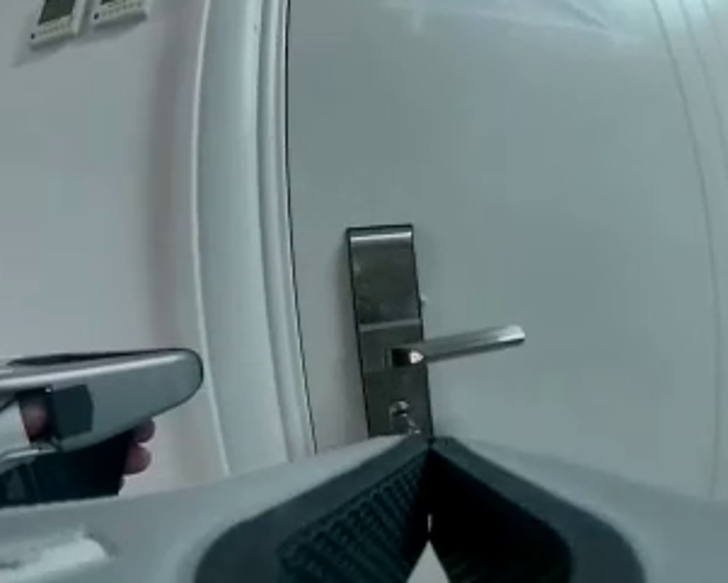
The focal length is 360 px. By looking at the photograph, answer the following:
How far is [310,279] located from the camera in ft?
1.25

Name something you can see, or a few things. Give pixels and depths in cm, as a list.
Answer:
- key (400, 414): 37.4 cm
- lever (472, 342): 31.9 cm

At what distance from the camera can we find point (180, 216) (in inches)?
14.21

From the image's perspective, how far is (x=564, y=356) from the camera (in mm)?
377

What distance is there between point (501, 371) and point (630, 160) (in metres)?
0.31

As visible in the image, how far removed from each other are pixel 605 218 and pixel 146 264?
1.713ft

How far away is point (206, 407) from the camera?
367mm

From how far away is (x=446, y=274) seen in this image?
14.80 inches

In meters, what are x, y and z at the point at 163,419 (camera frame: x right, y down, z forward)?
(-0.221, 0.141, 0.383)

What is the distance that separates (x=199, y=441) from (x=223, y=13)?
1.551ft

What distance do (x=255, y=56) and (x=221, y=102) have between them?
0.07 metres

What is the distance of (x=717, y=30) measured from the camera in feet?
1.14

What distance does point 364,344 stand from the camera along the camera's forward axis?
372 mm

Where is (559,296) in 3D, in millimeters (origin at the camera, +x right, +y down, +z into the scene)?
(219, 9, 375)

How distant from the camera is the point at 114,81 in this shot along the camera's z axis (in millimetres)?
363
